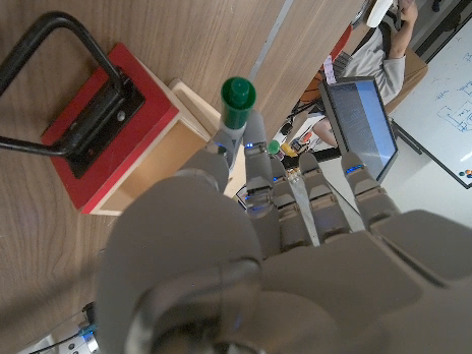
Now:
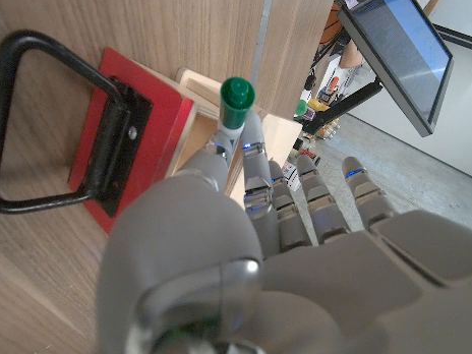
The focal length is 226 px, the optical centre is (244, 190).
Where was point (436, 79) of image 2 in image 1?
[381, 163]
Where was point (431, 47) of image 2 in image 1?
[384, 137]
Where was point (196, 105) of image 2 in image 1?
[180, 113]
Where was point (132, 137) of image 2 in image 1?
[120, 119]
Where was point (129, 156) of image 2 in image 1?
[112, 133]
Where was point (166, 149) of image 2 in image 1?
[145, 138]
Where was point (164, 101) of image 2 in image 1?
[155, 100]
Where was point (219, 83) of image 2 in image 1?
[204, 102]
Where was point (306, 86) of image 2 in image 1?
[282, 131]
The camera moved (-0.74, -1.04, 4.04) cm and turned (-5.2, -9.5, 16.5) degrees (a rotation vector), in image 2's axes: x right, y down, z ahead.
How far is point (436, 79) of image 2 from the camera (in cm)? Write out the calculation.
Match in image 1: (381, 163)
Lens distortion: small, but non-square pixels can throw off triangulation
Estimated depth ~ 73.3 cm
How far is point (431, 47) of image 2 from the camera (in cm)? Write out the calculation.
Match in image 1: (384, 137)
Lens distortion: small, but non-square pixels can throw off triangulation
Estimated depth ~ 83.4 cm
